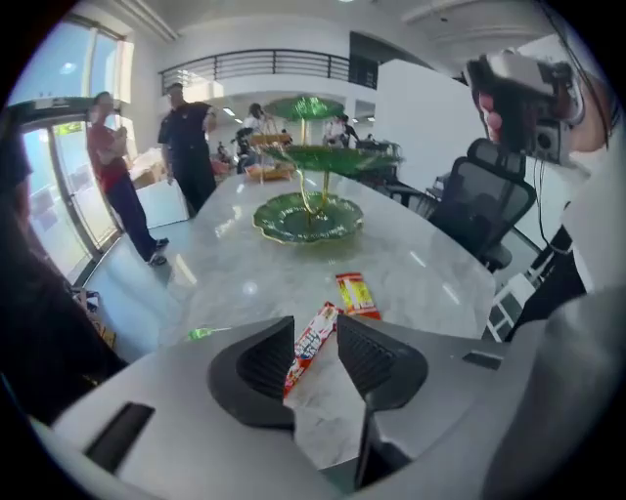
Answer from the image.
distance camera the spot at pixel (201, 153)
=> 121.4 centimetres.
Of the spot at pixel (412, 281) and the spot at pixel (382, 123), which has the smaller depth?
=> The spot at pixel (412, 281).
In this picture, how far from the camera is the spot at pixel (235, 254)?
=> 26.0 centimetres.
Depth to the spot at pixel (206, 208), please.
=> 43.7 centimetres.
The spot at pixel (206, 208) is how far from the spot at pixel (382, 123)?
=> 491.0 centimetres.
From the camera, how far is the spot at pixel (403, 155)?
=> 302.7 centimetres.
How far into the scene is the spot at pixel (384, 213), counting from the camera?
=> 39.9 centimetres.
